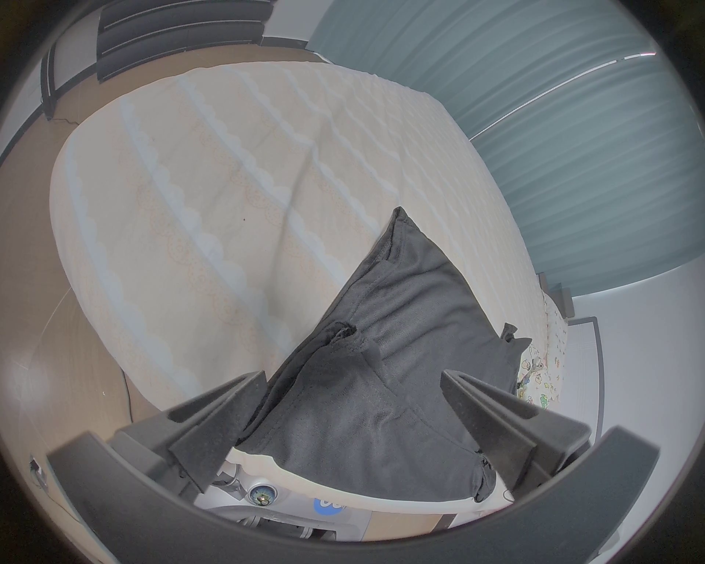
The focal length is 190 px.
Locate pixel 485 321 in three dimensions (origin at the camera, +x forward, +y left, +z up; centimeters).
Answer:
(32.5, -26.2, -7.7)

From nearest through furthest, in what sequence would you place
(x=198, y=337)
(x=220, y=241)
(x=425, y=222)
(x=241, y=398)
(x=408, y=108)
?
(x=241, y=398) → (x=198, y=337) → (x=220, y=241) → (x=425, y=222) → (x=408, y=108)

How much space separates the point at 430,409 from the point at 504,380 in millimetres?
321

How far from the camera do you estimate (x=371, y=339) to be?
17.4 cm

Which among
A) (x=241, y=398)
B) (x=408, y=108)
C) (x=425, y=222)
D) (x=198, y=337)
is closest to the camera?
(x=241, y=398)

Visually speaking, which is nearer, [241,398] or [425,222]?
[241,398]

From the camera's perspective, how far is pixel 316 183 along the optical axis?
7.52 inches

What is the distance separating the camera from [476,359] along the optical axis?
0.933 ft

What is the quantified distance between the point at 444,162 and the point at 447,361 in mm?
481

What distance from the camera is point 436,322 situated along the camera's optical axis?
236 mm

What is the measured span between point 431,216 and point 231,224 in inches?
11.56

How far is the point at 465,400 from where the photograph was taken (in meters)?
0.067

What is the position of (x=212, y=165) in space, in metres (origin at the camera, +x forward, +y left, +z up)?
(0.133, 0.125, 0.106)

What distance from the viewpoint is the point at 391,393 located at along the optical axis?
0.172m

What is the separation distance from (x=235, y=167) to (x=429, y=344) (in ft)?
0.935

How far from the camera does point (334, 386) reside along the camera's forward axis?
14.2cm

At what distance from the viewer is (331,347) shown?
150mm

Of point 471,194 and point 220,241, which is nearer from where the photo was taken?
point 220,241

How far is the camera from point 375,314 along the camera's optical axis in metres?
0.185

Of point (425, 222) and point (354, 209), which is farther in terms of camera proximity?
point (425, 222)

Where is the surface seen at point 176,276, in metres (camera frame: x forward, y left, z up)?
(0.106, 0.123, 0.004)

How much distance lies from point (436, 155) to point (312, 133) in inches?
14.55

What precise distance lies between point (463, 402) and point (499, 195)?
119.0cm
